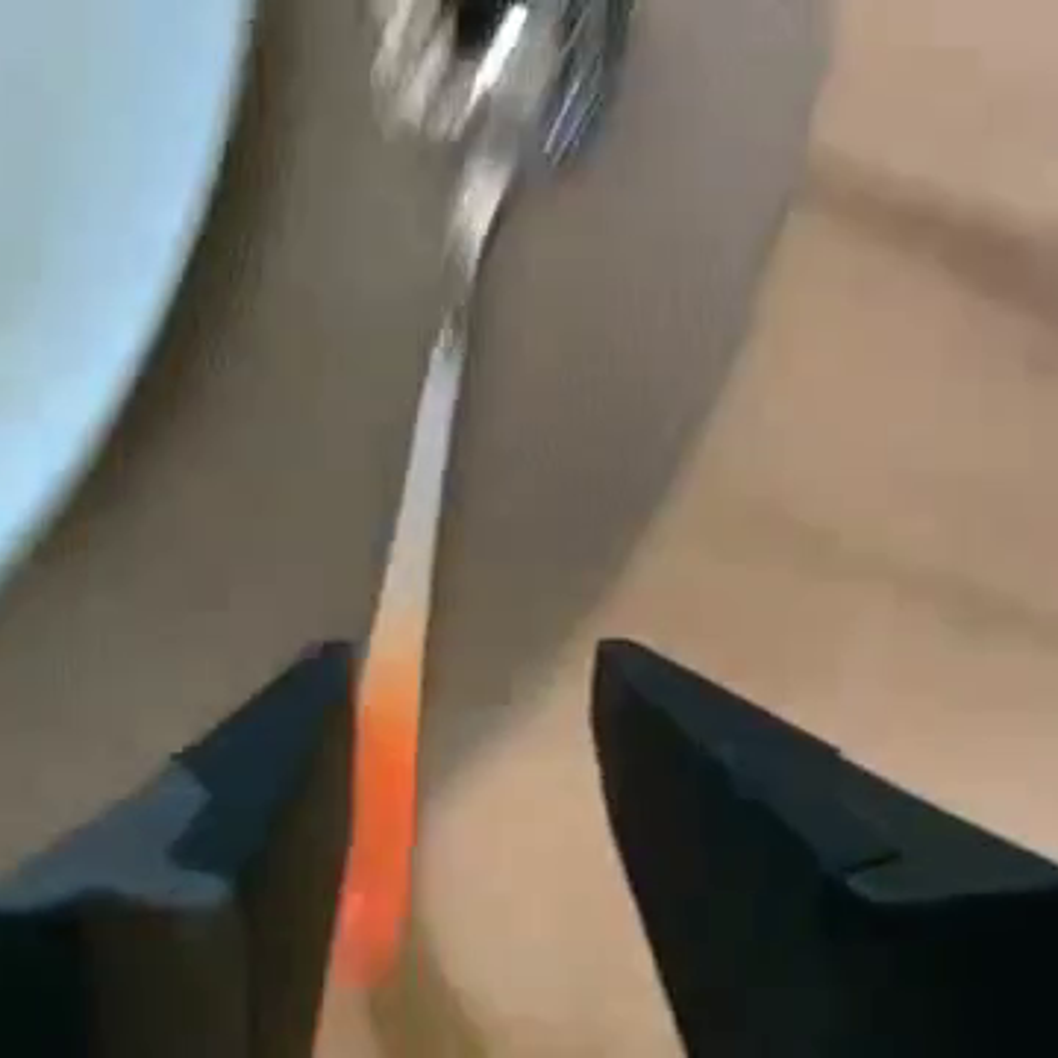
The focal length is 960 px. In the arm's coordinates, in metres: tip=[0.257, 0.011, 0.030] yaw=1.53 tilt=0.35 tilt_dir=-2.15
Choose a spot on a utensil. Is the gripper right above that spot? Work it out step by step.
Utensil: pixel (424, 559)
Spot straight below the gripper: (559, 611)
Offset right in the picture ≈ -0.020 m
Offset up in the picture ≈ 0.007 m
Picture right, in the arm's axes = (cos(yaw), sin(yaw)) = (cos(1.53), sin(1.53)) = (0.041, 0.999)
Picture up, in the arm's axes = (-sin(yaw), cos(yaw)) = (-0.999, 0.041)
Move = offset right × picture right + offset up × picture up = -0.020 × (0.041, 0.999) + 0.007 × (-0.999, 0.041) = (-0.008, -0.020) m
Goal = tip + move = (0.257, 0.011) + (-0.008, -0.020) = (0.249, -0.009) m
Distance to move = √((-0.008)² + (-0.020)²) = 0.022 m
Lined up (within 0.02 m)? 0.022 ≥ 0.02, so no
